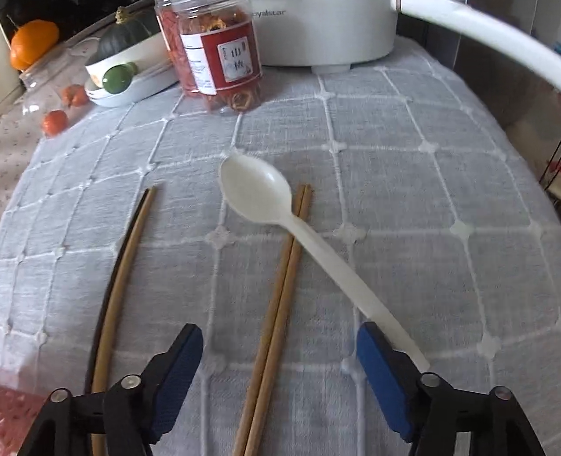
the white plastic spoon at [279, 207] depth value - 15.1 cm
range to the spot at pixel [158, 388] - 6.4 cm
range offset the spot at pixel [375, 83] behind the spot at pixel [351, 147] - 4.8 cm
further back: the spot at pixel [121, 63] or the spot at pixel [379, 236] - the spot at pixel [121, 63]
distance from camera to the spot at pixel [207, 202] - 16.7 cm
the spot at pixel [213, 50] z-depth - 16.4 cm
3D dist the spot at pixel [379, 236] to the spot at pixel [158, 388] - 12.6 cm
